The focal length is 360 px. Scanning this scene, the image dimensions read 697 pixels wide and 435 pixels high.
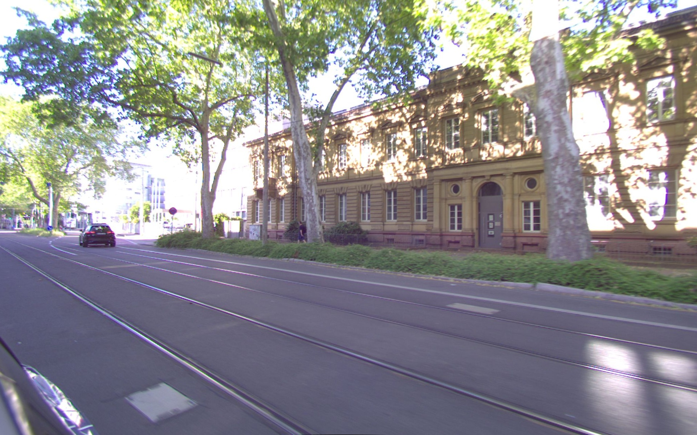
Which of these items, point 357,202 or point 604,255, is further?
point 357,202

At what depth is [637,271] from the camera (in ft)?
27.7

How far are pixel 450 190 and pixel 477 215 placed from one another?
7.75 feet

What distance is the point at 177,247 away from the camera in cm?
2434

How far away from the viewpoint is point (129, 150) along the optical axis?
64968mm

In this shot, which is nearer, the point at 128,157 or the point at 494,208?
the point at 494,208

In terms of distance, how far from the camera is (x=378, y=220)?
27.2 m

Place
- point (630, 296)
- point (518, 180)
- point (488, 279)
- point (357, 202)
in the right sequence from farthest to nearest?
point (357, 202), point (518, 180), point (488, 279), point (630, 296)

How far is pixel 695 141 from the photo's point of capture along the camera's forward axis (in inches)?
613

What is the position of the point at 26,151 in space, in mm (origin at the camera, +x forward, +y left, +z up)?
(47248, 41267, 8218)

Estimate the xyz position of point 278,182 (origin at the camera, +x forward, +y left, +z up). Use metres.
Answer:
(35.47, 6.33, 3.20)

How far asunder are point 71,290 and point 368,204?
1105 inches

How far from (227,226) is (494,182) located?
3100cm

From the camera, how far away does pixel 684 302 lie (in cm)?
728

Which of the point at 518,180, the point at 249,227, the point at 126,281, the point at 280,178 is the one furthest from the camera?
the point at 249,227

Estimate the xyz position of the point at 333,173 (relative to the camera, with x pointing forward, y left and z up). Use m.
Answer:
(30.91, 0.80, 3.52)

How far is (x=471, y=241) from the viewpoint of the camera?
21.3 meters

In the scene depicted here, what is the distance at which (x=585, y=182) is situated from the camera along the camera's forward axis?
30.2 feet

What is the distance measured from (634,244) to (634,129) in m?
5.30

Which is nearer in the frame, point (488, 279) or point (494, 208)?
point (488, 279)

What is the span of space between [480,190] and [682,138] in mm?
9079

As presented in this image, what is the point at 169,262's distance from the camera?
14426 millimetres

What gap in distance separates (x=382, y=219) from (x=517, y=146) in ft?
34.7
